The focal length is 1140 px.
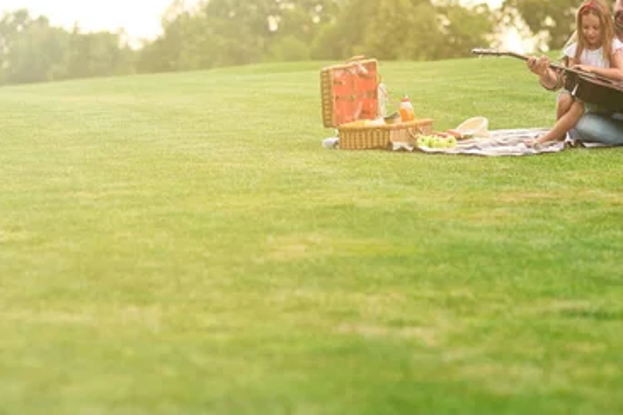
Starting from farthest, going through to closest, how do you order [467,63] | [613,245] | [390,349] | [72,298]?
[467,63]
[613,245]
[72,298]
[390,349]

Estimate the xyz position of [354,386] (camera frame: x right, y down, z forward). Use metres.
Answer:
(0.12, 0.50, 3.15)

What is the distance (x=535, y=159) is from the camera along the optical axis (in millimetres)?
8563

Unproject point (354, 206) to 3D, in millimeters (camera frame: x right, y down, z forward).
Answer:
(241, -5, 6317)

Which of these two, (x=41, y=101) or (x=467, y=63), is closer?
(x=41, y=101)

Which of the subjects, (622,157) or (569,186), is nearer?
(569,186)

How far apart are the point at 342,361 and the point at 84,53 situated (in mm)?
79127

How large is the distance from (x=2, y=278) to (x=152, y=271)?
60cm

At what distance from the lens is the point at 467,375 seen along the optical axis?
3.25m

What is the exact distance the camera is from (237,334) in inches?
146

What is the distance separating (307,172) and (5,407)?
5074 millimetres

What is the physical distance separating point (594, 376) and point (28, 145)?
885 centimetres

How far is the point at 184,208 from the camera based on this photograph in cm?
642

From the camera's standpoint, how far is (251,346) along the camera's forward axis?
140 inches

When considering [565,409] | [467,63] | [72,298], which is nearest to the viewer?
[565,409]

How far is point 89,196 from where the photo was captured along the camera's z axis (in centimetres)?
712

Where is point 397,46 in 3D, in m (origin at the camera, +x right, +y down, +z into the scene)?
(4.04, -7.56, 53.19)

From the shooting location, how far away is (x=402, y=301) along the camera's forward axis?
4.13 meters

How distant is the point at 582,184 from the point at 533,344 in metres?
3.71

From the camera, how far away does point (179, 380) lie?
128 inches

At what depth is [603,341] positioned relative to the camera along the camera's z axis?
3.57m

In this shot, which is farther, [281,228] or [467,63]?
[467,63]

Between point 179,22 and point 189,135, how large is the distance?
6554 cm
